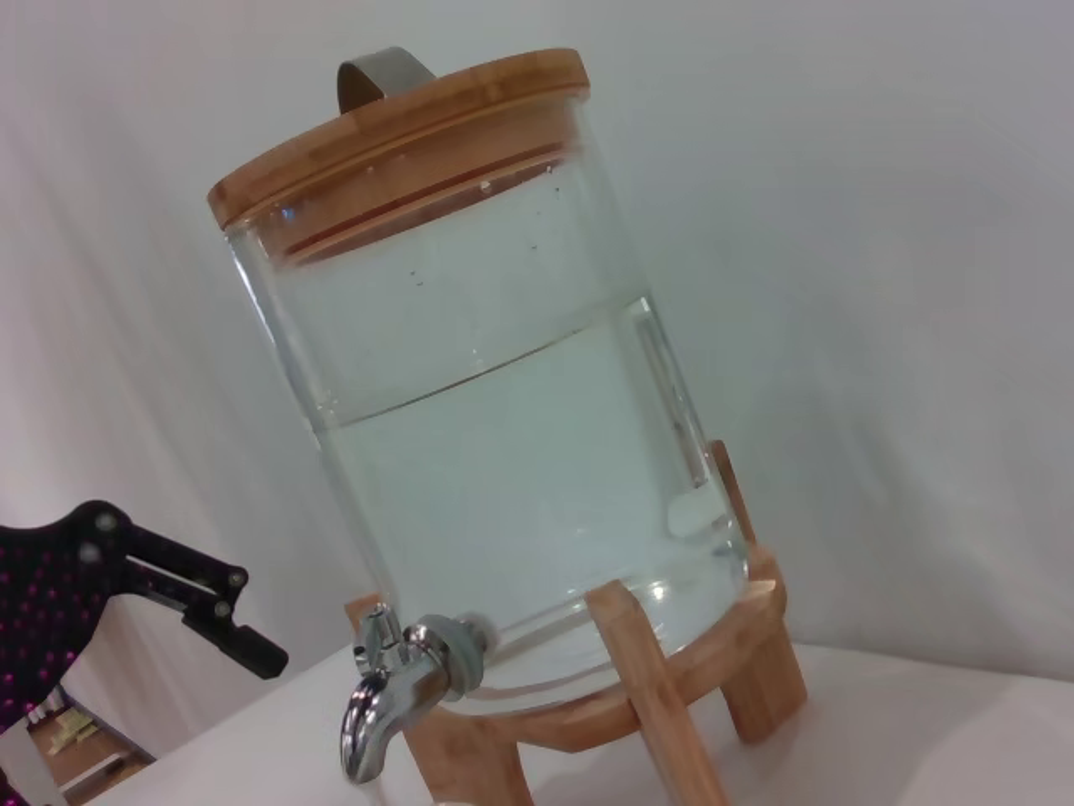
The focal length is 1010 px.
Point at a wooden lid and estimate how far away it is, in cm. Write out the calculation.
Location: (378, 126)
Endpoints: (209, 197), (581, 61)
Apparent span = sqrt((581 - 209)**2 + (197 - 61)**2) = 396 px
Real span ~ 14.8 cm
Depth = focal length * real span / apparent span = 1010 * 14.8 / 396 = 37.7 cm
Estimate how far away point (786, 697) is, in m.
0.527
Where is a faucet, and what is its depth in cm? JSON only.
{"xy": [423, 664], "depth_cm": 38.6}
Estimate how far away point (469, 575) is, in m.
0.391
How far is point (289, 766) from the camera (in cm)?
74.0
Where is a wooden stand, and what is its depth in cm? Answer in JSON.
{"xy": [464, 754], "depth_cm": 48.2}
